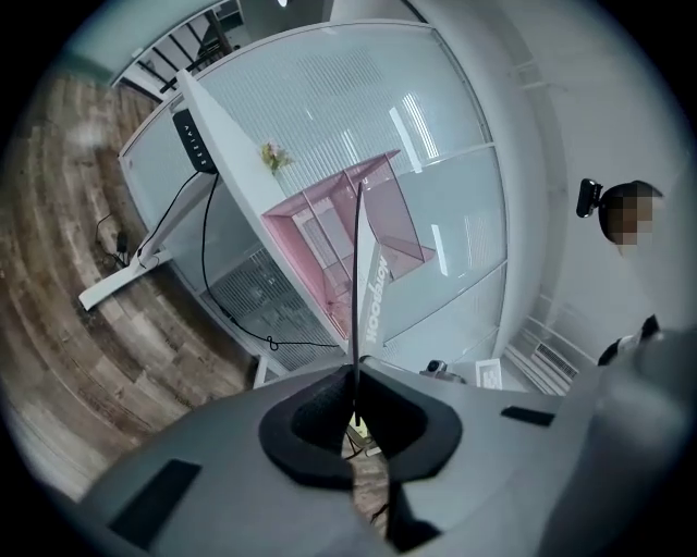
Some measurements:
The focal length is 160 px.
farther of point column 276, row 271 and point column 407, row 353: point column 407, row 353
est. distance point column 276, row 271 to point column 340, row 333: 68.7cm
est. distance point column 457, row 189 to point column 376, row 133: 64.1cm
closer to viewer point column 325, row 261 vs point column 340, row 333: point column 340, row 333
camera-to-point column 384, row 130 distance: 69.0cm
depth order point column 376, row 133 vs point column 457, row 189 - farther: point column 457, row 189
